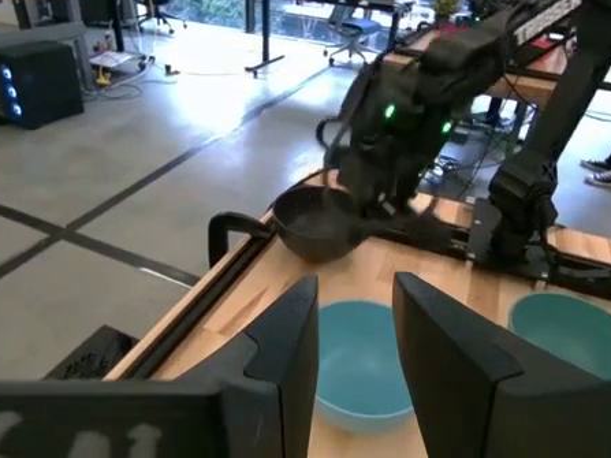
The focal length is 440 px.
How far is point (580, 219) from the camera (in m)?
2.594
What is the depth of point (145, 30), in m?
5.459
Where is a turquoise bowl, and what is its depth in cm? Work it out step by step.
Position in the image: (361, 397)
Edges: (342, 303), (370, 432)
Apparent span = √((370 − 342)² + (432 − 303)²) = 132 px
True span ≈ 14.4 cm
Distance from the camera = focal length × true span ÷ apparent span = 440 × 14.4 ÷ 132 = 48.0 cm
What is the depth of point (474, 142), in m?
2.892
